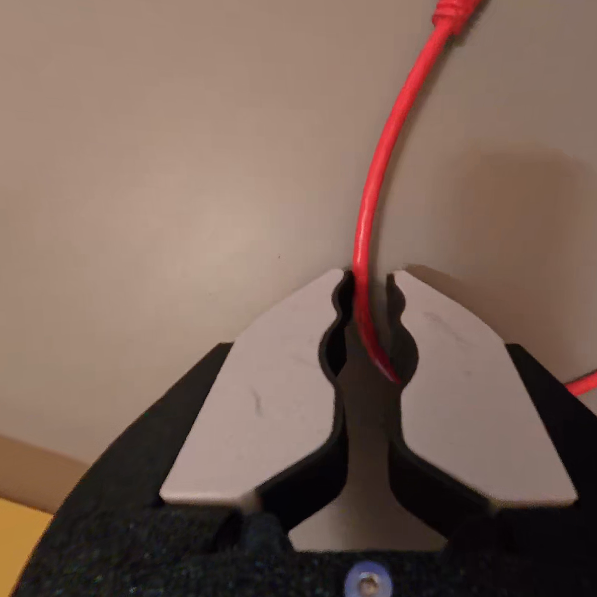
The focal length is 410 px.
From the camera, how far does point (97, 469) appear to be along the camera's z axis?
7.3 centimetres

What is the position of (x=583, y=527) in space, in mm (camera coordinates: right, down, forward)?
(42, 33, 51)

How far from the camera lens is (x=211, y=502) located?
6.5 cm

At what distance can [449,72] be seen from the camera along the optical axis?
0.130 m

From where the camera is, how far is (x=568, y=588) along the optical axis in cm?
4.2

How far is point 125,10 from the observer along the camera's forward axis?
0.473 feet

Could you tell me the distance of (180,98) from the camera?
14.6 centimetres

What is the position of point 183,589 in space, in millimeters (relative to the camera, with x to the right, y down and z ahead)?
(-12, 35, 51)

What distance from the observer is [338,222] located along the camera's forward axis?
14.3cm

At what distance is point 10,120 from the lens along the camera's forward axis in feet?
0.511

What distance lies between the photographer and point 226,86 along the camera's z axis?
0.143 meters
